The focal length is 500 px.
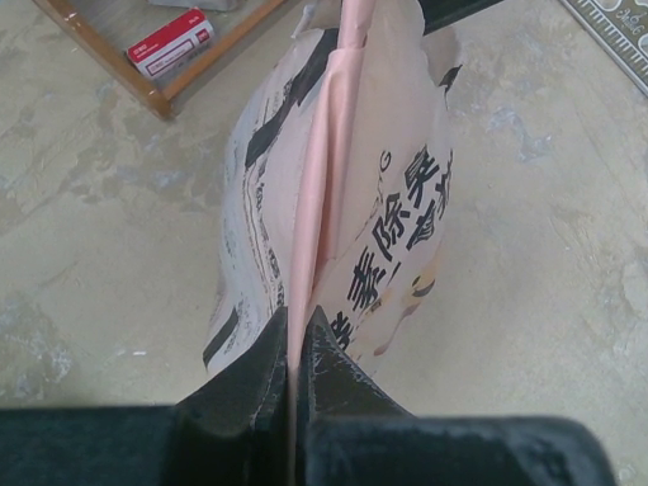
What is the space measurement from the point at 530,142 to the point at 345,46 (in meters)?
0.34

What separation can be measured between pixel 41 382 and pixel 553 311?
1.279 ft

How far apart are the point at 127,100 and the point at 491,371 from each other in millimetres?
368

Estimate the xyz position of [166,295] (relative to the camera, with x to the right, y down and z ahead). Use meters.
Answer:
(-0.121, 0.040, 0.381)

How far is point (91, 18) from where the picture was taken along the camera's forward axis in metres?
0.43

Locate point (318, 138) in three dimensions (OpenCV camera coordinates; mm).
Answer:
(-1, -26, 123)

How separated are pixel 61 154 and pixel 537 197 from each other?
0.39m

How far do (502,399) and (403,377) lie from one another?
0.244 feet

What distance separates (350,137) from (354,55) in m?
0.02

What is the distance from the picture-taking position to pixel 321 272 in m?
0.13

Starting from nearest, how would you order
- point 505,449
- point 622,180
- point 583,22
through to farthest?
point 505,449
point 622,180
point 583,22

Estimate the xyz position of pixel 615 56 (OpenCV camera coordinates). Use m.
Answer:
(0.258, -0.165, 0.427)

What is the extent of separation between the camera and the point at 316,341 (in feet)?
0.37

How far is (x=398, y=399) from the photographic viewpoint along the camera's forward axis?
36.4 cm

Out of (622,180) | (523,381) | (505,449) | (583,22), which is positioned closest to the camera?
(505,449)

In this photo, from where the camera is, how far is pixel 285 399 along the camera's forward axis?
8.3 cm

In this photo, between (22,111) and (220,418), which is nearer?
(220,418)

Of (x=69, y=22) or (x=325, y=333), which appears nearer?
(x=325, y=333)

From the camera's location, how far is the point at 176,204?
0.40 meters

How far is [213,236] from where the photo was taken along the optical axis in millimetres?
391

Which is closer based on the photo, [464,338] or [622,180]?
[464,338]

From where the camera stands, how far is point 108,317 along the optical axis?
376 millimetres

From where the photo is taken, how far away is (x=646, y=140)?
1.352ft
